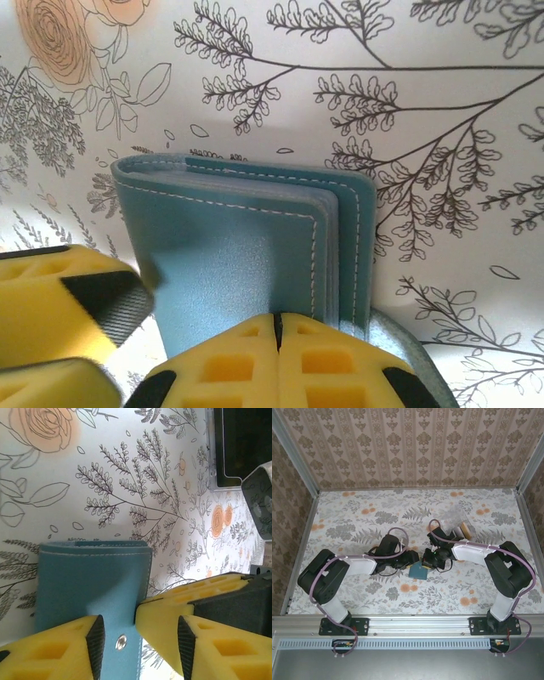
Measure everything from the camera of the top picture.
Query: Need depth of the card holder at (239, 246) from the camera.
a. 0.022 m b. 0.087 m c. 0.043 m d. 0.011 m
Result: b
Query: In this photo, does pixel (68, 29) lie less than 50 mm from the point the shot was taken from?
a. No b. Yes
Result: a
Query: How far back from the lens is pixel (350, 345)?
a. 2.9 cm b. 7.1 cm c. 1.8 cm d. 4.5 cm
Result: b
